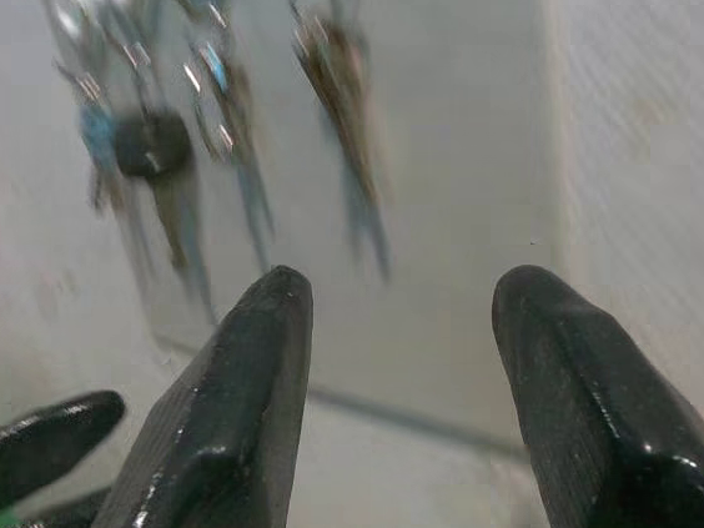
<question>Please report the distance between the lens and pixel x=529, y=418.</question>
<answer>8.6 centimeters</answer>
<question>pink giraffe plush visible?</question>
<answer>no</answer>
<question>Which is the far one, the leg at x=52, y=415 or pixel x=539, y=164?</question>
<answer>No leg in view, so I can't say.</answer>
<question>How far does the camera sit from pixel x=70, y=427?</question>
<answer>21.2 centimeters</answer>
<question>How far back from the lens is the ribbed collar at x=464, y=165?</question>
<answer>I can't tell, because I don't see any ribbed collar.</answer>
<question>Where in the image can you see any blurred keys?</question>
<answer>x=332, y=76</answer>
